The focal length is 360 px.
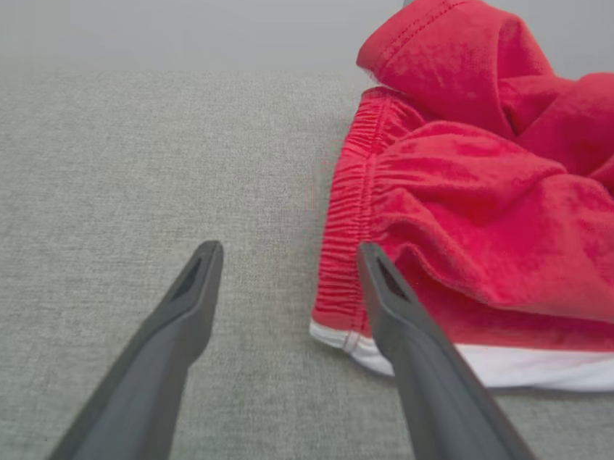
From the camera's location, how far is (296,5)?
57.1cm

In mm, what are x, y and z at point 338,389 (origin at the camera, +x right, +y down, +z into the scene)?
(11, 55, 123)

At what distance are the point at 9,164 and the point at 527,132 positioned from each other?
0.267 metres

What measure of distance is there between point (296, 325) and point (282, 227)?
2.05 inches

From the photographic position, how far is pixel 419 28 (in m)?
0.173

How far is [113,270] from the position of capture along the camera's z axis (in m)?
0.147

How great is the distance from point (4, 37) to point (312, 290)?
0.784m

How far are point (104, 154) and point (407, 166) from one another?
171 millimetres

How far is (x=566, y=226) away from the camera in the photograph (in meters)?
0.120

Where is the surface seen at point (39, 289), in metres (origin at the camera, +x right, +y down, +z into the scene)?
(-0.106, 0.024, 0.137)

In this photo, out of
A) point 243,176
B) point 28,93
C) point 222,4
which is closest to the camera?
point 243,176

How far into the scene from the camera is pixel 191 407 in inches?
4.50

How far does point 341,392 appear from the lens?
0.122 m

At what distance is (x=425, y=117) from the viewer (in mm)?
187

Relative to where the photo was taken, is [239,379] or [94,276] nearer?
[239,379]

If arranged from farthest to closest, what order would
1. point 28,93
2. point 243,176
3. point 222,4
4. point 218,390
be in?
point 222,4
point 28,93
point 243,176
point 218,390

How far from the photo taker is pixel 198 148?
214 millimetres

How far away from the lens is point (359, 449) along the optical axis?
112 mm

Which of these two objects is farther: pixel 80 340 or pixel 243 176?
pixel 243 176

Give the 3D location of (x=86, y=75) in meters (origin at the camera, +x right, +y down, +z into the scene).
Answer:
(-0.184, -0.129, 0.289)

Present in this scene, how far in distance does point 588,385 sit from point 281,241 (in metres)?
0.133

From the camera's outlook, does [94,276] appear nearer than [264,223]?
Yes

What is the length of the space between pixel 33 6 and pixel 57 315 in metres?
0.687
